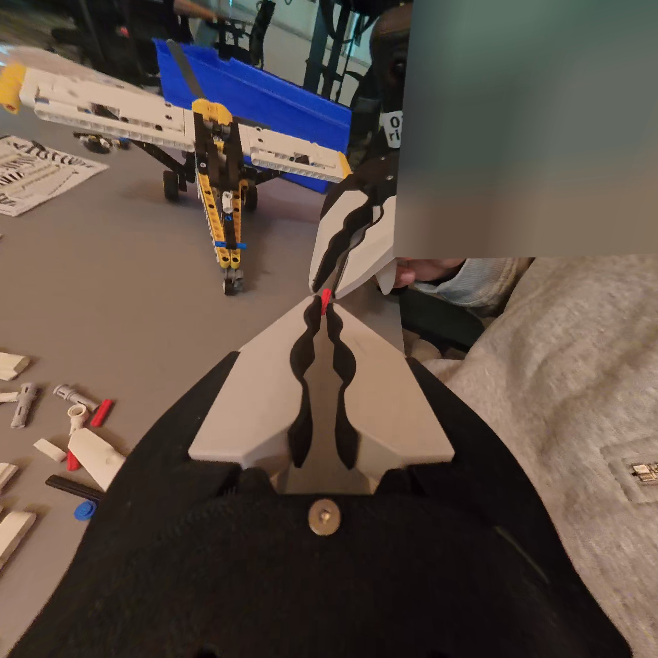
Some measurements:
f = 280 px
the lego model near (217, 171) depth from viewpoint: 23.7 cm.
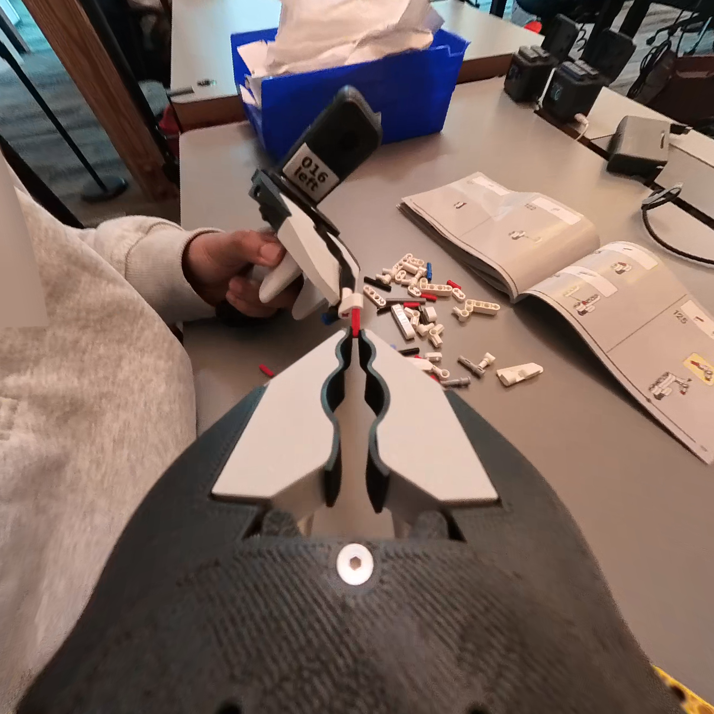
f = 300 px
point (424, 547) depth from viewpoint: 5.2 cm.
